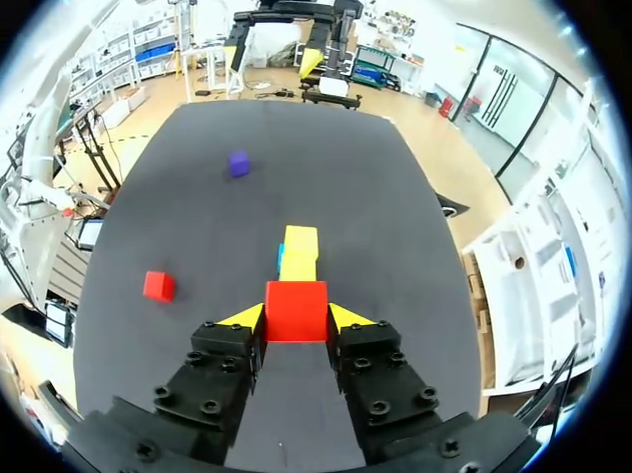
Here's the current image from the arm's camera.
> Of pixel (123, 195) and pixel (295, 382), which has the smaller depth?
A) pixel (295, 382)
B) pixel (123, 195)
A) pixel (295, 382)
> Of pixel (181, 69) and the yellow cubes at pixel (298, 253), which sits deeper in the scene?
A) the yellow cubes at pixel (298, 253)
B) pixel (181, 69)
B) pixel (181, 69)
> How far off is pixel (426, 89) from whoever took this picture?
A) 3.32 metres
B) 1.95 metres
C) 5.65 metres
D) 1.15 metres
A) 3.32 metres
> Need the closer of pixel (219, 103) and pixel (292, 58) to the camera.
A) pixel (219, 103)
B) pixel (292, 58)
A) pixel (219, 103)
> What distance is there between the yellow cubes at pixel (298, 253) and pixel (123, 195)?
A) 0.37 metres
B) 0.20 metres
A) 0.37 metres
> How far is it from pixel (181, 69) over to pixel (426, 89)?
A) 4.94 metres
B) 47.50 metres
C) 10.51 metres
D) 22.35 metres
A) 4.94 metres
